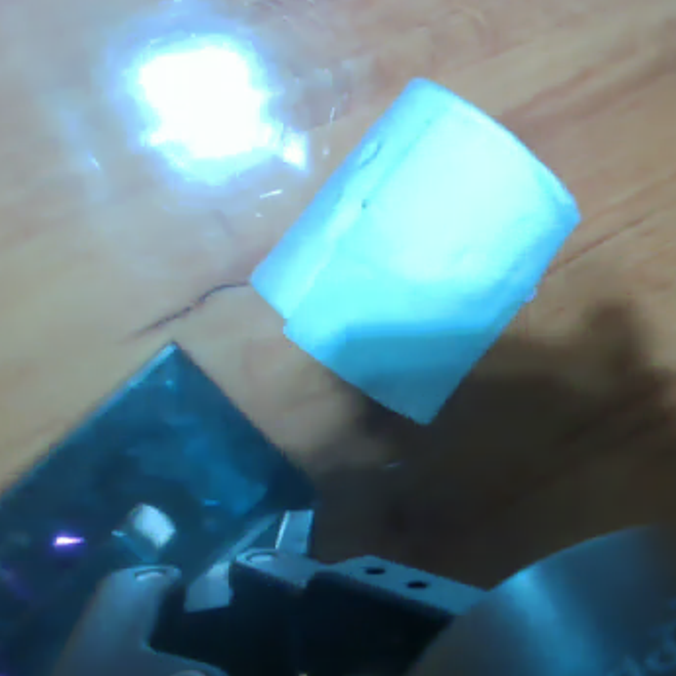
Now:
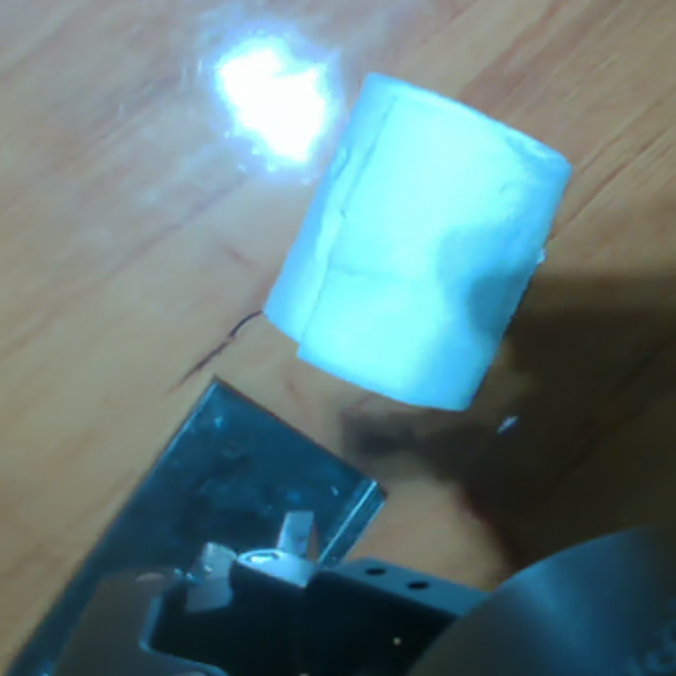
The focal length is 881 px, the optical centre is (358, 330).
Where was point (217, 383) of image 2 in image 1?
[174, 347]
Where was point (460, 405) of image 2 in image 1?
[426, 417]
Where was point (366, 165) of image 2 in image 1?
[398, 163]
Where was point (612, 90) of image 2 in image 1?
[618, 162]
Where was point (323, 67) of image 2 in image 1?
[358, 64]
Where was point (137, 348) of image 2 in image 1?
[101, 291]
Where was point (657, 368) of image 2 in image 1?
[597, 432]
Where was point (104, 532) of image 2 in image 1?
[15, 472]
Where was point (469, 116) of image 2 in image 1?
[510, 142]
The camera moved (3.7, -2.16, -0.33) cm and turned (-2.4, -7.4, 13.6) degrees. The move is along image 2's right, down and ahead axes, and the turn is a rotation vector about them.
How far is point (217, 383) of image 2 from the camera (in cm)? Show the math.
In image 1: (174, 347)
Lens distortion: small
Corrected for the turn = (174, 347) rotated by (2.4, 7.4, -13.6) degrees = (294, 339)
Parallax in x = 294 - 217 = 77 px
Pixels from centre = 294 - 358 = -64 px
Depth = (focal length * move right - pixels from centre * move ahead) / parallax = (881 * 3.7 - (-64) * (-0.33)) / 77 = (3259.7 - 21.12) / 77 = 3238.58 / 77 = 42.1 cm
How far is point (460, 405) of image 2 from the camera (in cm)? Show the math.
In image 1: (426, 417)
Lens distortion: small
Corrected for the turn = (426, 417) rotated by (2.4, 7.4, -13.6) degrees = (555, 349)
Parallax in x = 555 - 460 = 95 px
Pixels from centre = 555 - 358 = 197 px
Depth = (focal length * move right - pixels from centre * move ahead) / parallax = (881 * 3.7 - 197 * (-0.33)) / 95 = (3259.7 - (-65.01)) / 95 = 3324.71 / 95 = 35.0 cm
